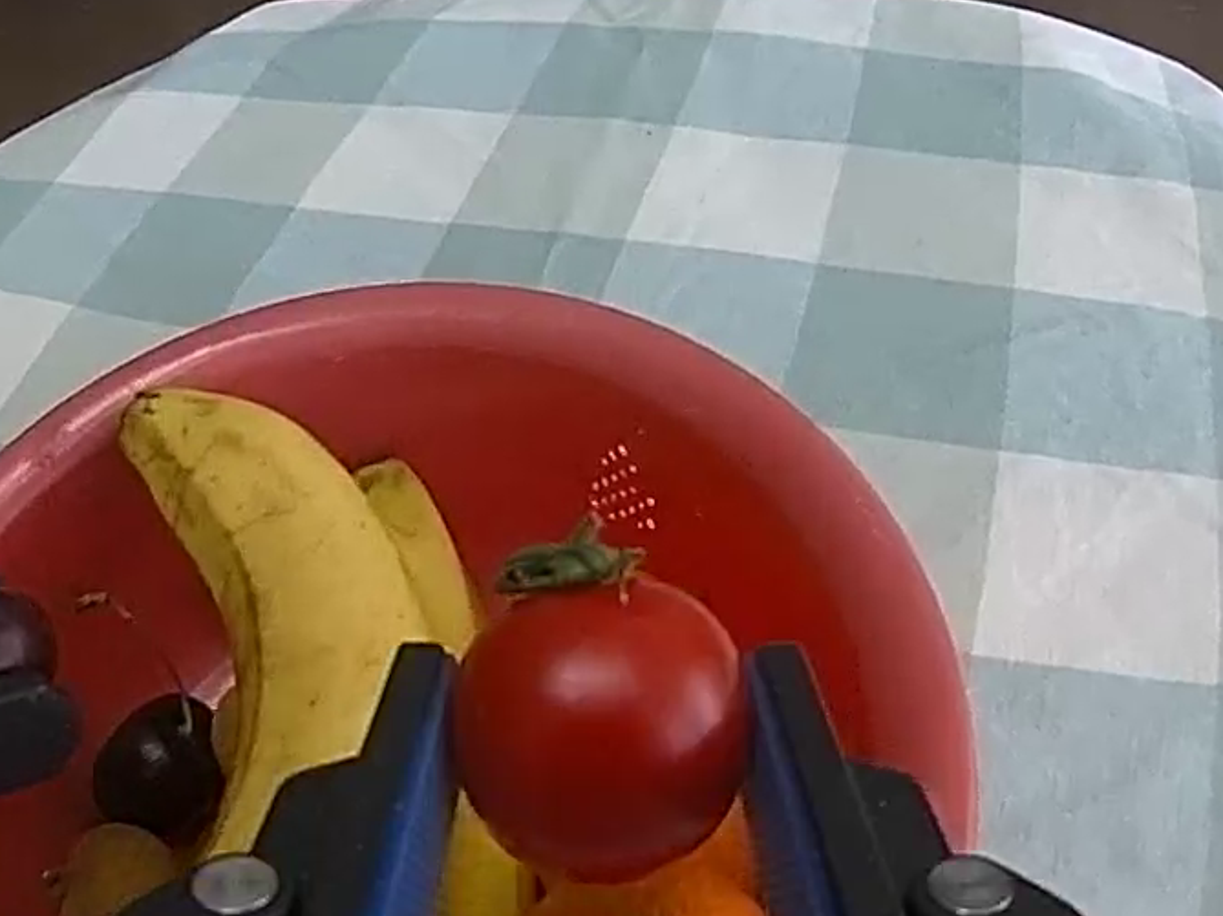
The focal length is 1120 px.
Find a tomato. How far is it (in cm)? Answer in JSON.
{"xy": [595, 712], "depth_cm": 10.2}
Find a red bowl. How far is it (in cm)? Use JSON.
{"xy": [534, 406], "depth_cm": 21.7}
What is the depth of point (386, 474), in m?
0.221
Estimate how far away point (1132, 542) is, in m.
0.223
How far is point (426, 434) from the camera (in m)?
0.225
